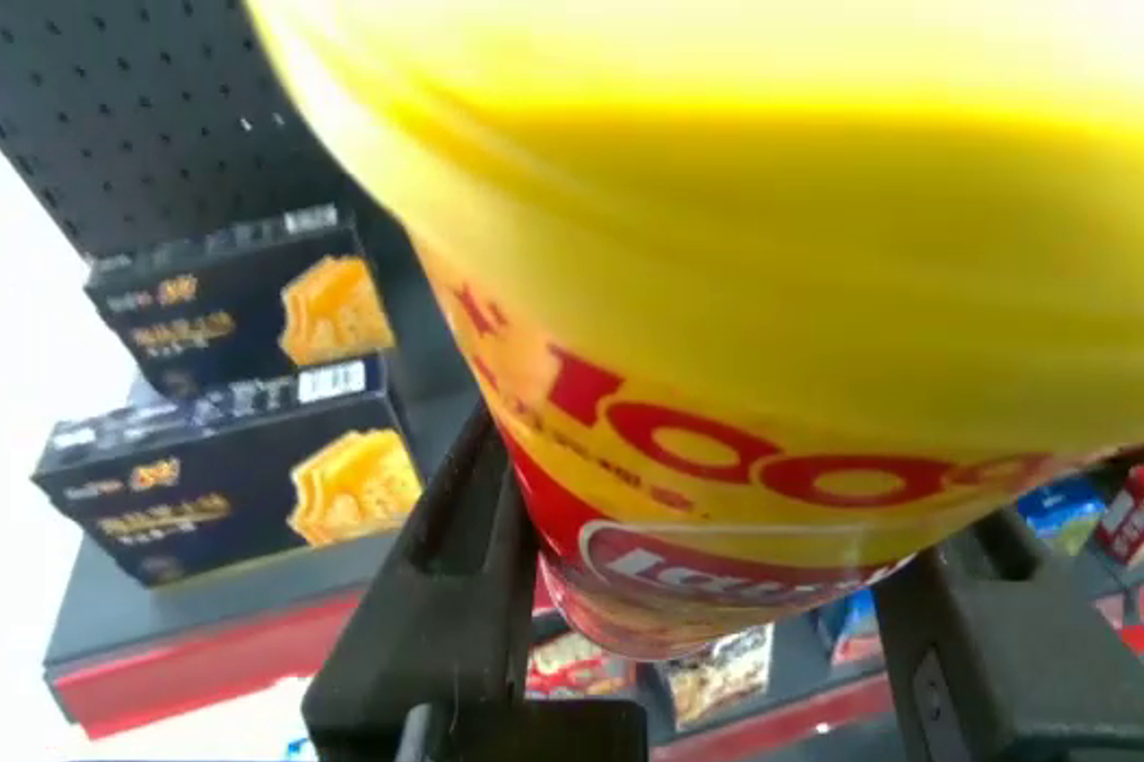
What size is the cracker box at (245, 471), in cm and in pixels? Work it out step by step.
Actual span ≈ 15.4 cm
Endpoints: (63, 514), (399, 436)
Apparent span = √((399 − 63)² + (514 − 436)²) = 345 px
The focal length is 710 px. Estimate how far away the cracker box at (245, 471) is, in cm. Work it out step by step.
Depth = focal length × actual span / apparent span = 710 × 15.4 / 345 = 31.7 cm
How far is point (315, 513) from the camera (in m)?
0.371
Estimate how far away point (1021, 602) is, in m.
0.074
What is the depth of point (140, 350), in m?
0.433
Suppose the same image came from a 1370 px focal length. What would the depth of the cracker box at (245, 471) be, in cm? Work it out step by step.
Depth = focal length × actual span / apparent span = 1370 × 15.4 / 345 = 61.2 cm
